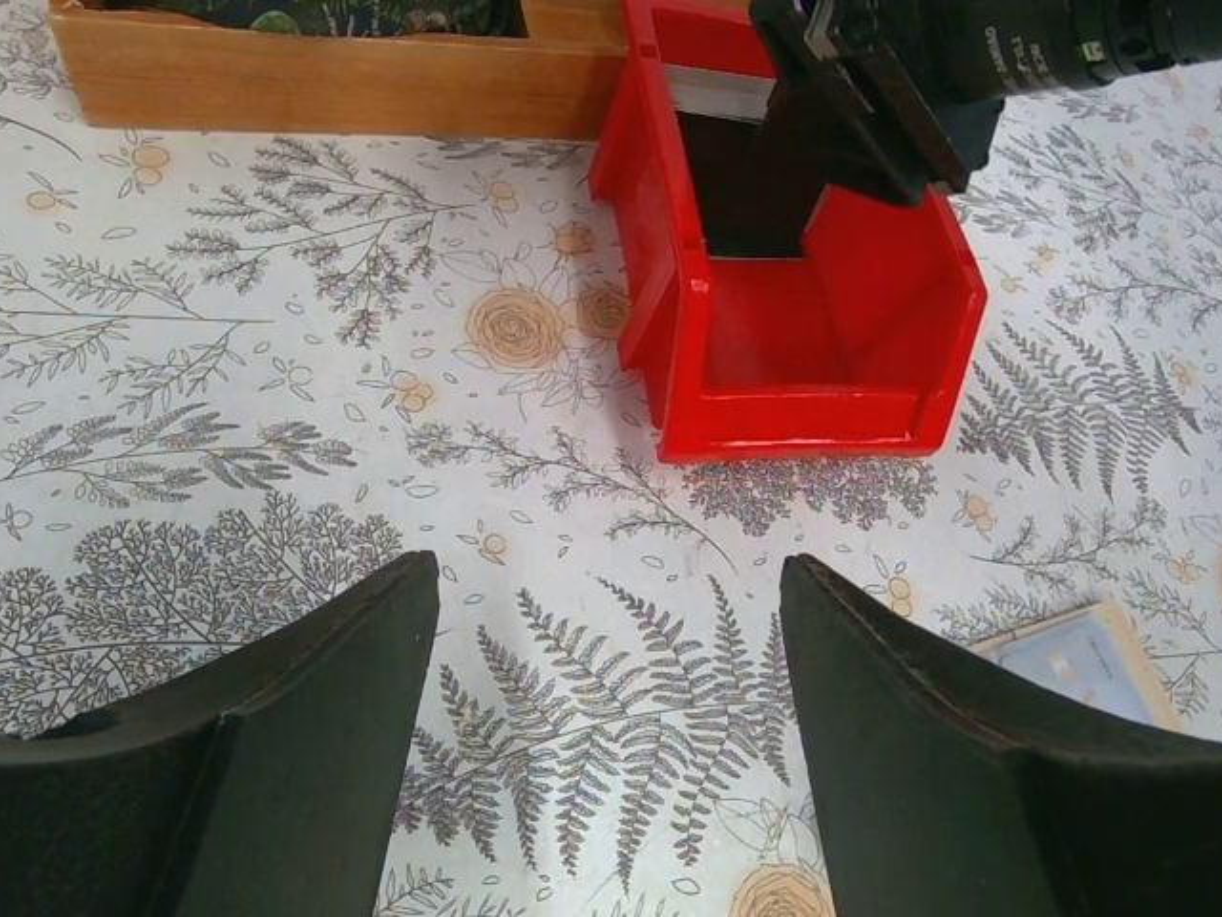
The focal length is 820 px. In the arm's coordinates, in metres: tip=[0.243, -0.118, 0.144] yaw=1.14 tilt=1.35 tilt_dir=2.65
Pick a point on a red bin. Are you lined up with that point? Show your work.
Red bin: at (800, 354)
Going straight down, the gripper lands at: (507, 710)
Offset right in the picture ≈ 0.119 m
Offset up in the picture ≈ 0.159 m
Picture right, in the arm's axes = (cos(yaw), sin(yaw)) = (cos(1.14), sin(1.14)) = (0.418, 0.909)
Picture up, in the arm's axes = (-sin(yaw), cos(yaw)) = (-0.909, 0.418)
Move = offset right · picture right + offset up · picture up = 0.119 · (0.418, 0.909) + 0.159 · (-0.909, 0.418) = (-0.095, 0.175) m
New position = tip + move = (0.243, -0.118) + (-0.095, 0.175) = (0.148, 0.057) m
Length of the move = √((-0.095)² + 0.175²) = 0.199 m
Lined up (within 0.02 m)? 0.199 ≥ 0.02, so no
